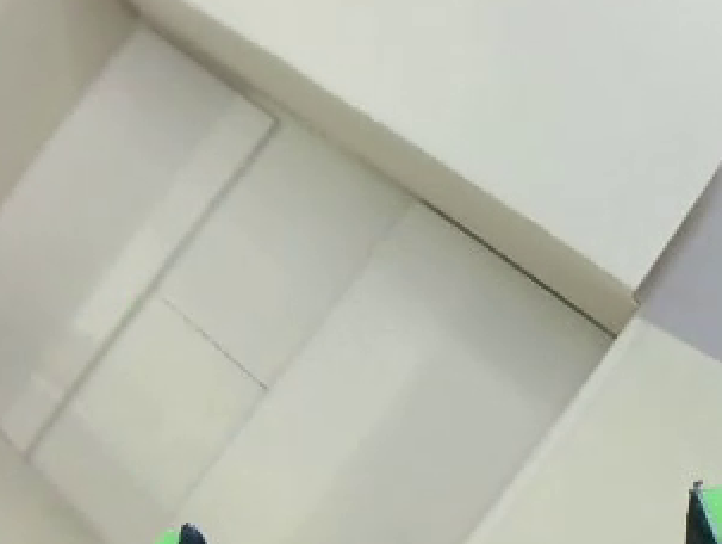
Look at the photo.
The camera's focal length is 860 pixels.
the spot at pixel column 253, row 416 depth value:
43.1 centimeters
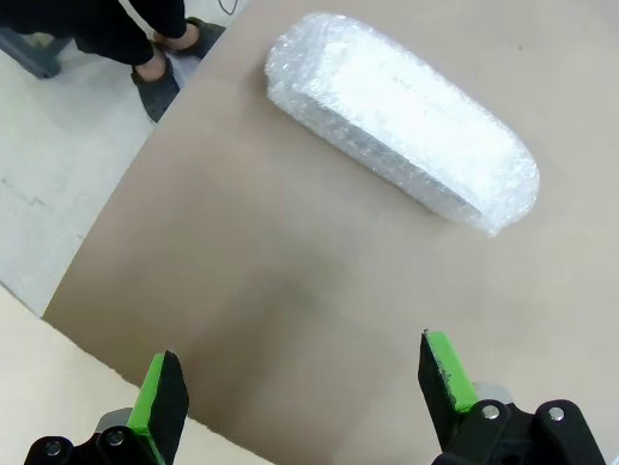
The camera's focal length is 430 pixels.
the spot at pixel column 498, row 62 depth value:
29.7 centimeters
